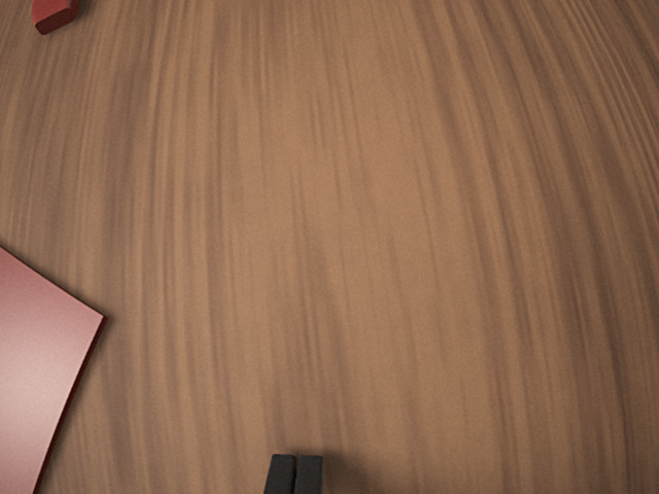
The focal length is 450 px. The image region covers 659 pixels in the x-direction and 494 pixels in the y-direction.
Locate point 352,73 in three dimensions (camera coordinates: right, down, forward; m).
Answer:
(0.007, -0.055, 0.136)

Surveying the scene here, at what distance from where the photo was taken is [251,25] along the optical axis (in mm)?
142

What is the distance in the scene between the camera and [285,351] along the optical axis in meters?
0.11

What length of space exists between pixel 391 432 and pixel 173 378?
5.8 centimetres

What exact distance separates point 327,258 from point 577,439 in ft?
0.29

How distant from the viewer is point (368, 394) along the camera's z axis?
11.1 cm

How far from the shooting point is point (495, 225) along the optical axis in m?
0.12

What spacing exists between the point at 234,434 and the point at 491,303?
0.252 ft

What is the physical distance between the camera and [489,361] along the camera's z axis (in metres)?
0.11

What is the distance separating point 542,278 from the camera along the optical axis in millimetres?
119

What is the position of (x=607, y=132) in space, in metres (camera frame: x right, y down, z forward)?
(0.095, -0.040, 0.133)

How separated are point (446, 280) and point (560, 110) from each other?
0.242 feet

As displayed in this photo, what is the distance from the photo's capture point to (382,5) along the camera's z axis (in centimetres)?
14.5

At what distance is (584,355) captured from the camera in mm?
113

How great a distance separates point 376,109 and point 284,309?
65 mm

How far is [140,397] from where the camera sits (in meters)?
0.11

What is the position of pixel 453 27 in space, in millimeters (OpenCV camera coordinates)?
(43, -78, 143)

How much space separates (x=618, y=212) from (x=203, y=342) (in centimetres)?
13.1
